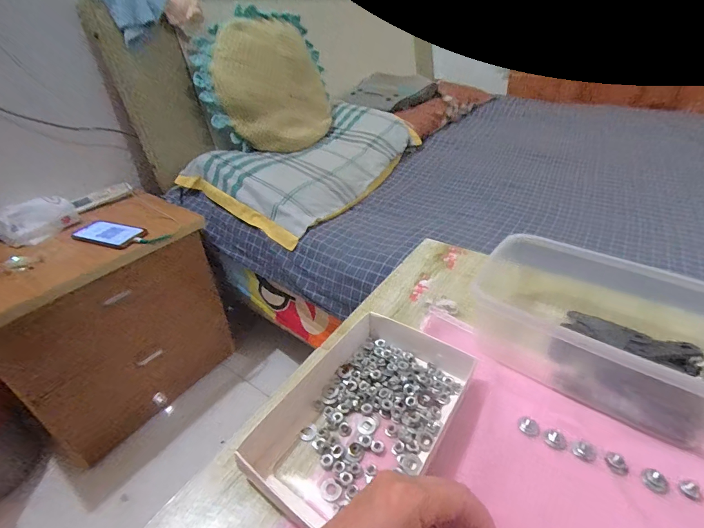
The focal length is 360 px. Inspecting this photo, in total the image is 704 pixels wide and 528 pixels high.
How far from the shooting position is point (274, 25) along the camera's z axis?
123.6 centimetres

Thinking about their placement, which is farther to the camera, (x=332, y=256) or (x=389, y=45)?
(x=389, y=45)

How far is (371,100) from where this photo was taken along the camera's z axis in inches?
53.97

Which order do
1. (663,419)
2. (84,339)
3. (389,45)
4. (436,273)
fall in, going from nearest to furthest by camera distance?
(663,419), (436,273), (84,339), (389,45)

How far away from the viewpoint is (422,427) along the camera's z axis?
0.34 meters

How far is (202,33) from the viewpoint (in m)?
1.28

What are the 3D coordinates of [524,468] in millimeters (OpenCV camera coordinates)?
(149, 176, 312)

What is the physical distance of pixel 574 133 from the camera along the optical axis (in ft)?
4.17

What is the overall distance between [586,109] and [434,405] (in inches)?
62.82

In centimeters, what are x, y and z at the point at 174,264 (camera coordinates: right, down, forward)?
(-37.5, 0.1, 77.6)

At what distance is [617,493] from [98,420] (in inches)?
34.59

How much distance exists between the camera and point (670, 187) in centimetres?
100.1

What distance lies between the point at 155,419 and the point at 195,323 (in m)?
0.23

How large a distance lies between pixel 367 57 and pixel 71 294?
5.991ft

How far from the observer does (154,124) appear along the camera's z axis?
113.9 centimetres

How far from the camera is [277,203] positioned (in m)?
0.84

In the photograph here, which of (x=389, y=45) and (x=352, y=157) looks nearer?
(x=352, y=157)

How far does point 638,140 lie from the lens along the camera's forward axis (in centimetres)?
123.4

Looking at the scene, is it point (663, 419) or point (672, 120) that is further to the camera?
point (672, 120)

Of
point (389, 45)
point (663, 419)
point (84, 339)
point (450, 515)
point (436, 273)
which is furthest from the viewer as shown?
point (389, 45)

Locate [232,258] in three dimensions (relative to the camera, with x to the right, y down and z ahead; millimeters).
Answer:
(-276, -14, 845)

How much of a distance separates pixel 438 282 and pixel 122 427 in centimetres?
74.7

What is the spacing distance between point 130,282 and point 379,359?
57.8 centimetres
